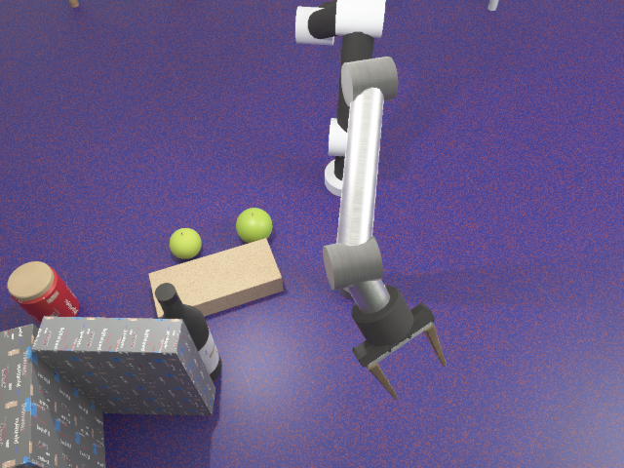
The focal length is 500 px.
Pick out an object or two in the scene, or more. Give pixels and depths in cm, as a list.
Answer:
- jar (42, 292): 91.8 cm
- box (222, 278): 101.9 cm

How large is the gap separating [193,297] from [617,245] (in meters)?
0.95

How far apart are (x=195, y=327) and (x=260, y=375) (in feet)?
0.73

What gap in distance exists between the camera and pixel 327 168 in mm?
1225

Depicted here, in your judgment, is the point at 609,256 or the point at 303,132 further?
the point at 303,132

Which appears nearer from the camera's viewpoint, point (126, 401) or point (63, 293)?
point (126, 401)

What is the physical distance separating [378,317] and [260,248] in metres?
0.46

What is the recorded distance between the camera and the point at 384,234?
3.778ft

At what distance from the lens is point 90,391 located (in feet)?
2.67

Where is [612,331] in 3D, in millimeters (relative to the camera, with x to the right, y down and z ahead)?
(611, 197, 1011)

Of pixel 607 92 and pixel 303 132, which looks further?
pixel 607 92

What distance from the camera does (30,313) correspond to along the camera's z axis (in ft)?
3.13

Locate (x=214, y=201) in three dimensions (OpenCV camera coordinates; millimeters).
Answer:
(-236, -79, 1210)

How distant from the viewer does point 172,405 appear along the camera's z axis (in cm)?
86.5

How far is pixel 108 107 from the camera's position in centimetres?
140.9

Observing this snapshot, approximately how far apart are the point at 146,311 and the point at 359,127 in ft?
2.07

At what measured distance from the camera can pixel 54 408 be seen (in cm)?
71.3

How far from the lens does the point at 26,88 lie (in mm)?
1459
